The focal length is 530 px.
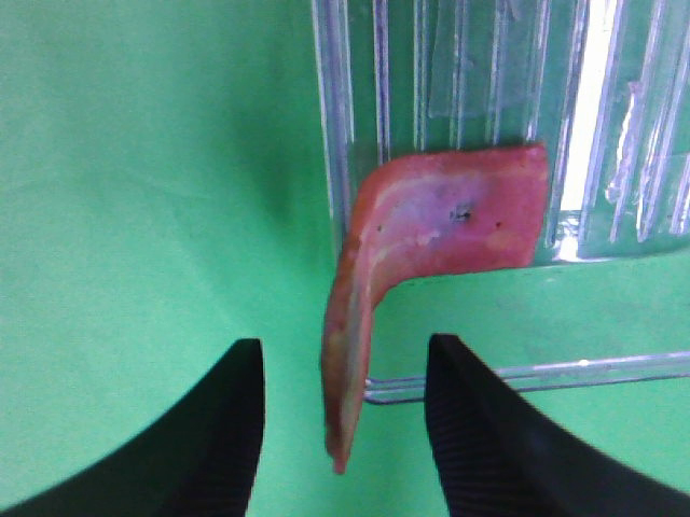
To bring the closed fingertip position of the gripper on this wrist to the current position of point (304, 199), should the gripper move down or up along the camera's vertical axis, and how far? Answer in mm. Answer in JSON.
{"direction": "up", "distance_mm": 43}

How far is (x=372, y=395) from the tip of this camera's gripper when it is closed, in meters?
0.03

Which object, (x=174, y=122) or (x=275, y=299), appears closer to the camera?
(x=174, y=122)

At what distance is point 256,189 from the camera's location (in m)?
0.17

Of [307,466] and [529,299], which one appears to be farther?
[307,466]

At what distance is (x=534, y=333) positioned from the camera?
15.9 cm

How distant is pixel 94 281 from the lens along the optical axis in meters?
0.18

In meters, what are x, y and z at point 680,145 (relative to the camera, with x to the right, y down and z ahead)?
(0.105, -0.028, 0.167)

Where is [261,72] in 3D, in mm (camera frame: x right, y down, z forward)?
(-23, -45, 150)

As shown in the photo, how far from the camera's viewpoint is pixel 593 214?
0.579 ft

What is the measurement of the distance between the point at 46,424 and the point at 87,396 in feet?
0.07

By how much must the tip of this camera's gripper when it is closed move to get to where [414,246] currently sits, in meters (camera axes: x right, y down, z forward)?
(0.023, -0.028, 0.050)

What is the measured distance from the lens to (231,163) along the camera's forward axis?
0.529ft

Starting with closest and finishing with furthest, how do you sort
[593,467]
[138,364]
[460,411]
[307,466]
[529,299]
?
[593,467] < [460,411] < [529,299] < [138,364] < [307,466]

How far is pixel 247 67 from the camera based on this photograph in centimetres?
14.9

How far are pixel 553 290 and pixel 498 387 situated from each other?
9.6 cm

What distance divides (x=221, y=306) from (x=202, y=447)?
0.369 ft

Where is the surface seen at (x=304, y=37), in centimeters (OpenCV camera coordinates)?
(-1.0, -5.4, 14.6)

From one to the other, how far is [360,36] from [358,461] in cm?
17.1

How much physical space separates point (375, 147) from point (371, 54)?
0.03m

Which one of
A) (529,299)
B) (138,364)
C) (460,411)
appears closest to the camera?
(460,411)

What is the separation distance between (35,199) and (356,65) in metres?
0.10

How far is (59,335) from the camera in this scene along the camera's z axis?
0.19m

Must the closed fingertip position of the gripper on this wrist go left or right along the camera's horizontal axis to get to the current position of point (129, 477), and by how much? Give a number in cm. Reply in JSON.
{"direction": "left", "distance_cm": 2.7}

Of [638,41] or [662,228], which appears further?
[662,228]

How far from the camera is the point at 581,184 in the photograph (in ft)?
0.56

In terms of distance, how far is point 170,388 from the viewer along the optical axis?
201 millimetres
